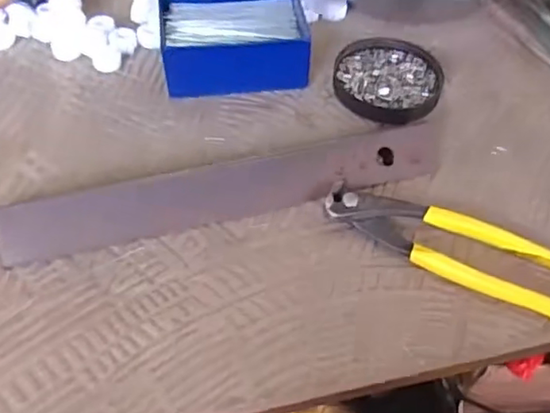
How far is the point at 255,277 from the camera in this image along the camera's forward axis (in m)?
0.361

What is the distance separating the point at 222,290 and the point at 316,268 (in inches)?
2.28

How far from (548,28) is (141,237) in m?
0.410

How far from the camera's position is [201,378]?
12.74 inches

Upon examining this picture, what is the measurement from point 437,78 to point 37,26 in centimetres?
32.8

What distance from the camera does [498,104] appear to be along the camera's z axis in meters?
0.458

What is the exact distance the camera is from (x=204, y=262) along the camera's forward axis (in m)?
0.368

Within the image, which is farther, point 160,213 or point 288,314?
point 160,213

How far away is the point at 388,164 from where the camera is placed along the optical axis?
0.403m

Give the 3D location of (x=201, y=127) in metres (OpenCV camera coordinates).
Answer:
(-0.053, -0.058, 0.438)

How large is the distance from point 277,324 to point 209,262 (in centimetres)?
5.9

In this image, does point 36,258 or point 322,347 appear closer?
point 322,347

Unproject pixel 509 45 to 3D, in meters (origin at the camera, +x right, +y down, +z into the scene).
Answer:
(0.207, -0.142, 0.507)

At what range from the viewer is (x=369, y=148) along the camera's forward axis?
0.401 m

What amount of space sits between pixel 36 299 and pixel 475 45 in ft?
1.311

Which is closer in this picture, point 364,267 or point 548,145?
point 364,267

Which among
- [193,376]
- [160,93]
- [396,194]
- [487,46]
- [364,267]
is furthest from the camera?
[487,46]

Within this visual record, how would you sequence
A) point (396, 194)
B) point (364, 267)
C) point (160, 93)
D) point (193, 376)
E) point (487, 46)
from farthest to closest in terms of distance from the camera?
point (487, 46) > point (160, 93) > point (396, 194) > point (364, 267) > point (193, 376)

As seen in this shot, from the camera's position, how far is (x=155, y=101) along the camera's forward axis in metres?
0.455

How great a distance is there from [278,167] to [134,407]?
0.545 ft

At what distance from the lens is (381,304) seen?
1.145 ft

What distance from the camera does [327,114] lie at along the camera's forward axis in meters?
0.449

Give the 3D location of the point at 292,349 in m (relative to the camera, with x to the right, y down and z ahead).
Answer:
(0.010, 0.079, 0.333)
